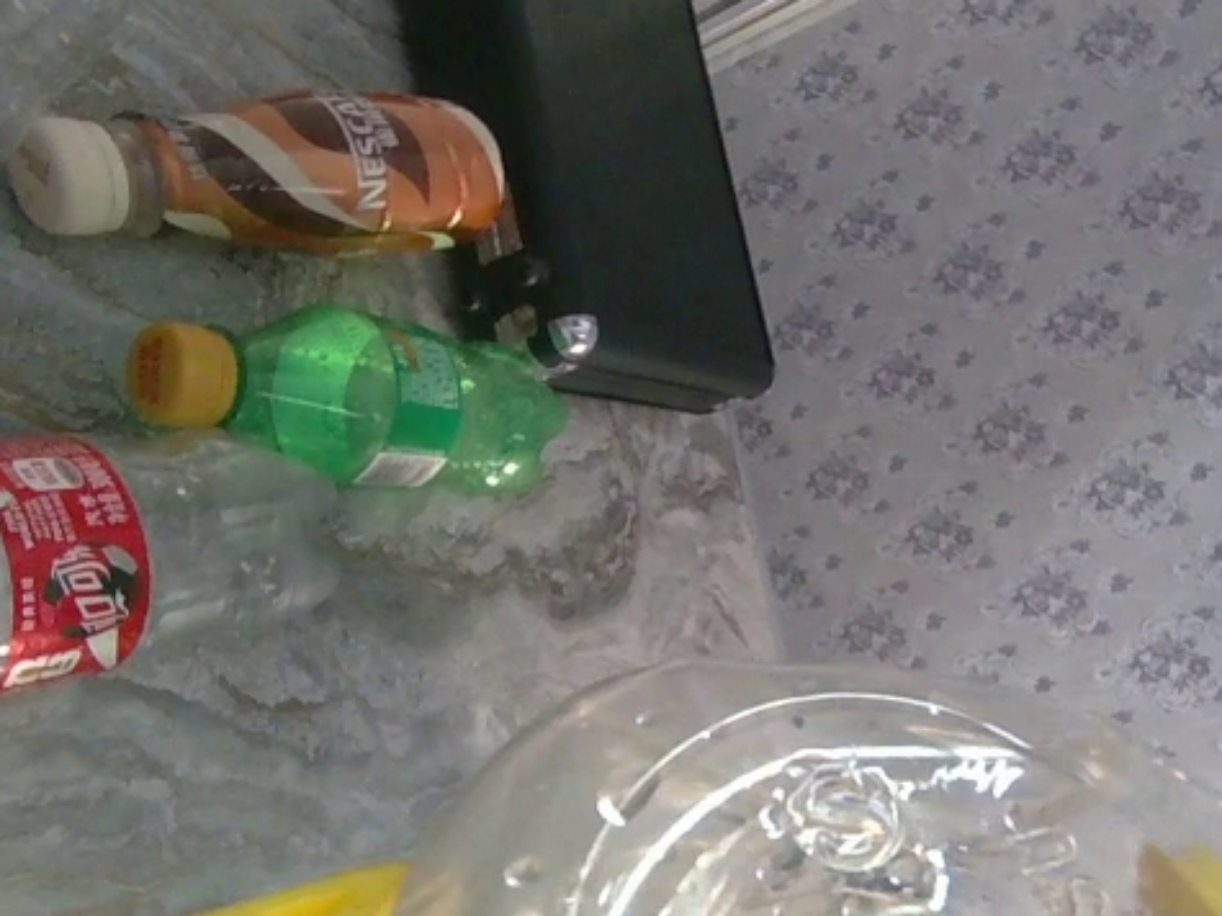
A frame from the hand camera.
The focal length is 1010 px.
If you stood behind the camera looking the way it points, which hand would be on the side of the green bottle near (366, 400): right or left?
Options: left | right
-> left
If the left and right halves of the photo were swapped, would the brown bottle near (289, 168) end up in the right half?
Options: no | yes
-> yes
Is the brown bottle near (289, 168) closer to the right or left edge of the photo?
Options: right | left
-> left
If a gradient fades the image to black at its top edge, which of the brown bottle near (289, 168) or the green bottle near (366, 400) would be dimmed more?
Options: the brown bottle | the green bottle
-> the brown bottle
